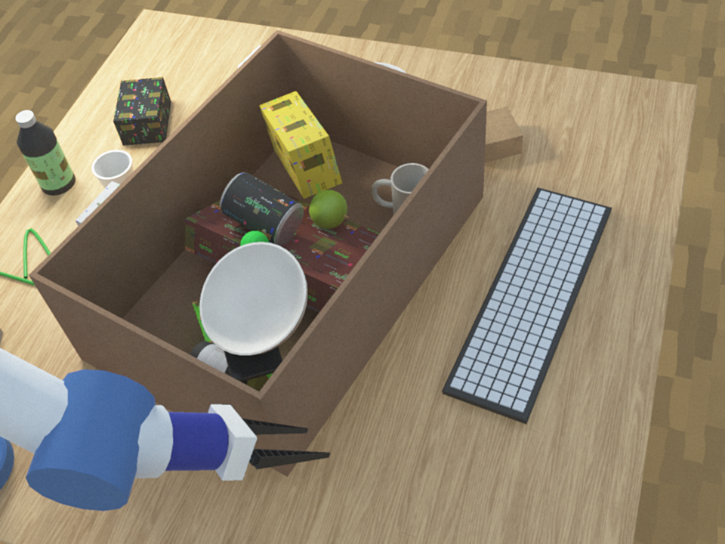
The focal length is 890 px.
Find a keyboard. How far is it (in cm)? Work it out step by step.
Position in the image: (528, 306)
Edges: (491, 286), (569, 317)
Size in pixels = √((569 - 491)² + (317 - 286)²) = 84 px
True size ≈ 12.9 cm
Distance = focal length × true size / size in pixels = 890 × 12.9 / 84 = 136.7 cm
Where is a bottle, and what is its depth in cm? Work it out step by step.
Position in the image: (44, 155)
Edges: (22, 111), (62, 193)
Size in pixels = √((62 - 22)² + (193 - 111)²) = 91 px
True size ≈ 16.9 cm
Distance = focal length × true size / size in pixels = 890 × 16.9 / 91 = 165.3 cm
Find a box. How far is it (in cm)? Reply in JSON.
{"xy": [301, 144], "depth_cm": 135.0}
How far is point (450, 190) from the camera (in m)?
1.378
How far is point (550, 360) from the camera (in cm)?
131.4
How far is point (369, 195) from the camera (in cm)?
155.9
